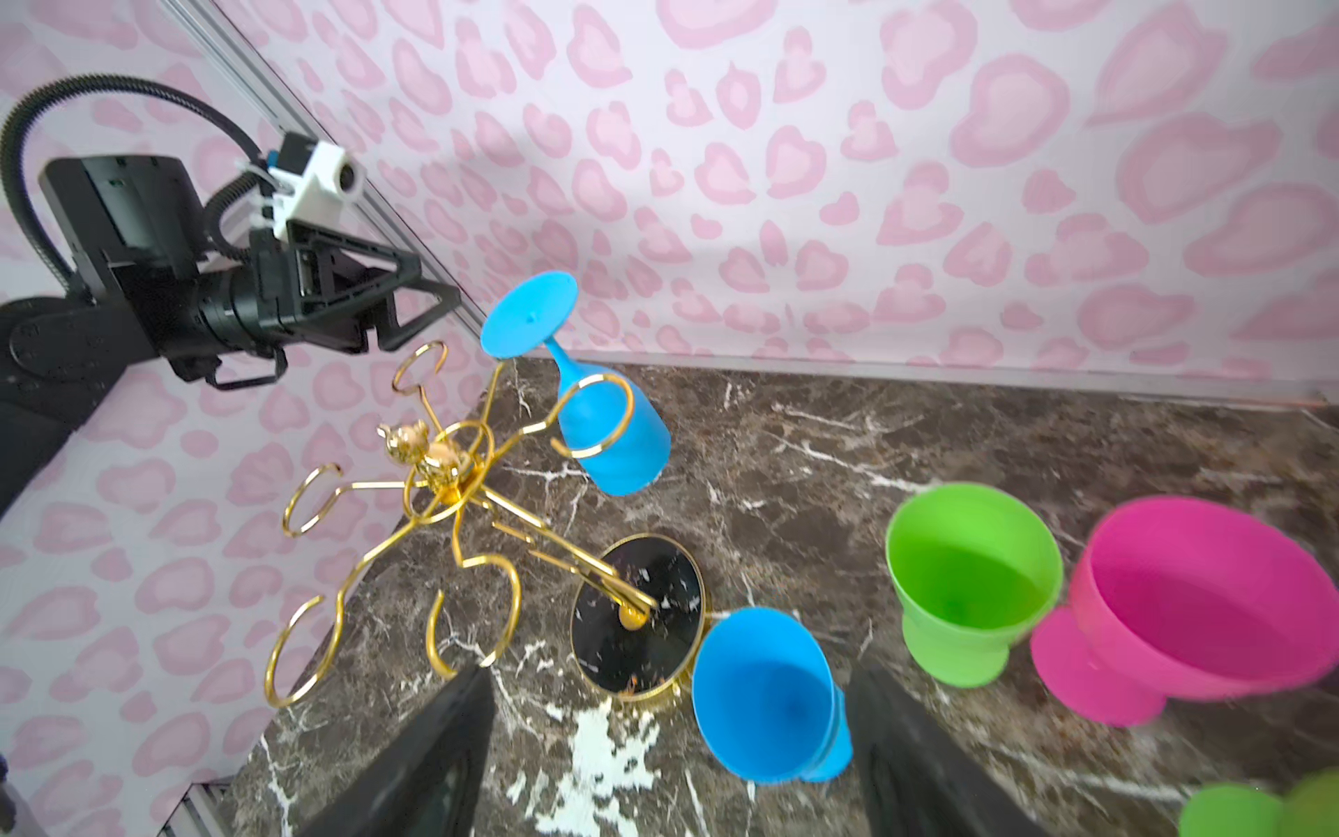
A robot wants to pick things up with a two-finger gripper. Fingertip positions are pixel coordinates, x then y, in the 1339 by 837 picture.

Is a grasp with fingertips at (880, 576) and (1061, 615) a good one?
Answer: Yes

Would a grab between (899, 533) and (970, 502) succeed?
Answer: No

